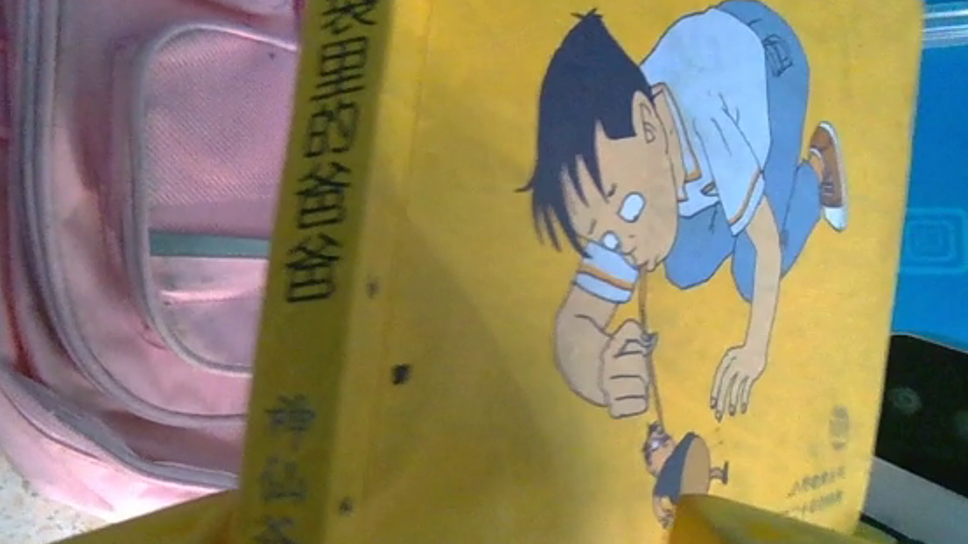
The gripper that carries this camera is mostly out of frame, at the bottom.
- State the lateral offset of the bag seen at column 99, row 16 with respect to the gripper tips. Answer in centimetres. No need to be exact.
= left by 13
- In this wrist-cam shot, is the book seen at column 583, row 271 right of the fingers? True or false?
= True.
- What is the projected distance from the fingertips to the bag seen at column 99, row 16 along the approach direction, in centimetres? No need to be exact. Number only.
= 19
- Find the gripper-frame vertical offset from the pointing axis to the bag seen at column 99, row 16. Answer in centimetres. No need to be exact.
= up by 5
